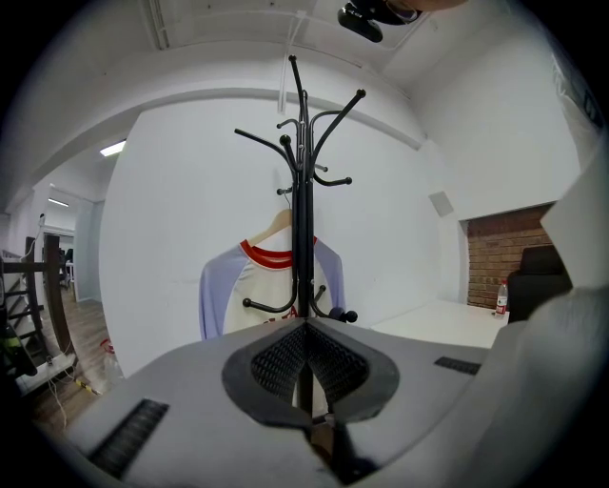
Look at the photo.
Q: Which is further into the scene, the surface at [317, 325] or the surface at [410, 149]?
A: The surface at [410, 149].
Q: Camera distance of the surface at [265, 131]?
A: 67.4 centimetres.
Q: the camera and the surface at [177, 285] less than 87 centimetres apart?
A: Yes.
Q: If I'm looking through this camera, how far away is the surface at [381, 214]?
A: 81.5 centimetres.
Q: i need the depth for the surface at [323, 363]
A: 8.0 centimetres.
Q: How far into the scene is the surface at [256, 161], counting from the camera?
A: 64.2 centimetres.
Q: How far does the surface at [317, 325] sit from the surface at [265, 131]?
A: 93.5 centimetres.
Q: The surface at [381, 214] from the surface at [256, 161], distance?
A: 76.7 centimetres.
